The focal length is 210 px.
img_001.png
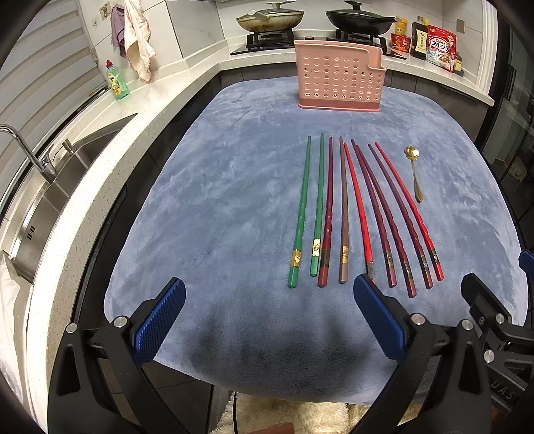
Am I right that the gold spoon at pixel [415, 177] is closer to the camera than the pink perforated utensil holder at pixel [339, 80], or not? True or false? true
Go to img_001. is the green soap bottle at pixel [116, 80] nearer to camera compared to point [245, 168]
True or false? false
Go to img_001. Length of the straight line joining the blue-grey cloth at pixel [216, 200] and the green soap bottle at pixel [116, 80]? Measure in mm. about 914 mm
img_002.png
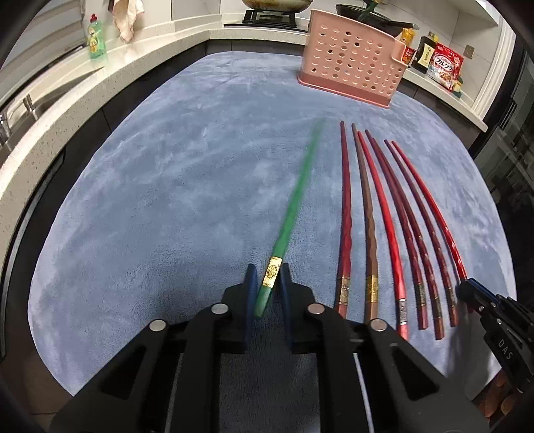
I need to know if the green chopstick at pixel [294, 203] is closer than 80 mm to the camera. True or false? false
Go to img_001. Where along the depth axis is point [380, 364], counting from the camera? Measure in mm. about 134 mm
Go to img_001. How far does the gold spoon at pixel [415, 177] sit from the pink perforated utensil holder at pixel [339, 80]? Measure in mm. about 232 mm
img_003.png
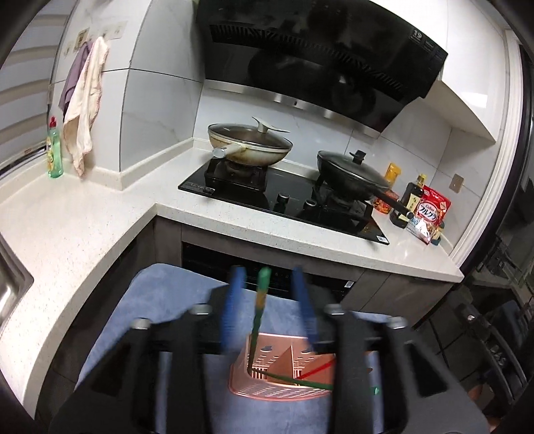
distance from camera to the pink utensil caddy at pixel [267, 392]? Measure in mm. about 203 mm
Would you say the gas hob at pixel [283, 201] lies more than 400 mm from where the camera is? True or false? true
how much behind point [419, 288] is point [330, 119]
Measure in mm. about 245 mm
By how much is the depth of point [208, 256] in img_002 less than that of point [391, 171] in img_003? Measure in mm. 835 mm
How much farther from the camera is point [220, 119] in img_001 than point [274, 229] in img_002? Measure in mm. 251 mm
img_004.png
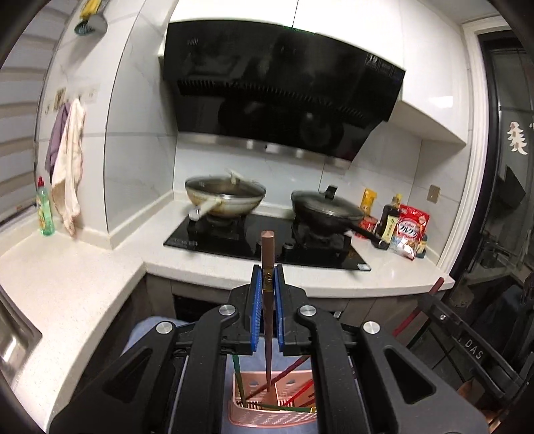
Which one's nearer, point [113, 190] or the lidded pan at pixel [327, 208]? point [113, 190]
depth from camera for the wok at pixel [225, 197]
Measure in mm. about 664 mm
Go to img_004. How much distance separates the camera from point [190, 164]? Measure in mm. about 1005 mm
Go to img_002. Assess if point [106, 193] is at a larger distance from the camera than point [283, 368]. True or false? true
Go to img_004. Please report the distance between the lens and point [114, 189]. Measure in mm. about 507 mm
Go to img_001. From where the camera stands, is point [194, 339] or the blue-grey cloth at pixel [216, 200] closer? point [194, 339]
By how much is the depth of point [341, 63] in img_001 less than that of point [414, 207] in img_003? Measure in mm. 500 mm
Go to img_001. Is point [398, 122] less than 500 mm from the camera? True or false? true
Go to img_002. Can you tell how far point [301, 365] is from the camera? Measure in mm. about 97 mm
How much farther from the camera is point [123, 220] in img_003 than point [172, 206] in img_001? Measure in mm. 132 mm
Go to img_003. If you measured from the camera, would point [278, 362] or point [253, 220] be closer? point [278, 362]
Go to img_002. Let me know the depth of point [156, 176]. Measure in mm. about 157 mm
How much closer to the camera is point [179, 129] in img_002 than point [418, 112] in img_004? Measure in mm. 394 mm
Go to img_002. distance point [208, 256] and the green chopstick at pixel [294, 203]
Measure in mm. about 74 mm
